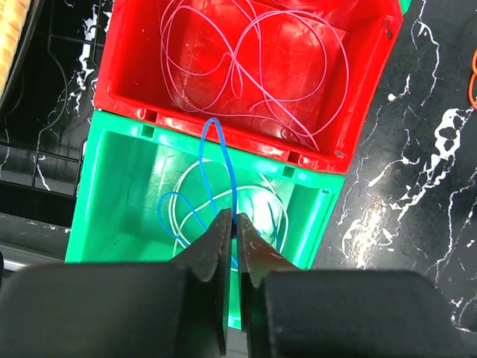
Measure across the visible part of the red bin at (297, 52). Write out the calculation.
Physical size: about 17.9 cm
Edges: (108, 32), (375, 89)
Apparent size = sqrt((375 - 108)^2 + (89 - 32)^2) = 273 px
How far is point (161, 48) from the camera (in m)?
0.221
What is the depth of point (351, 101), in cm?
20.5
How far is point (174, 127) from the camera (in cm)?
17.2
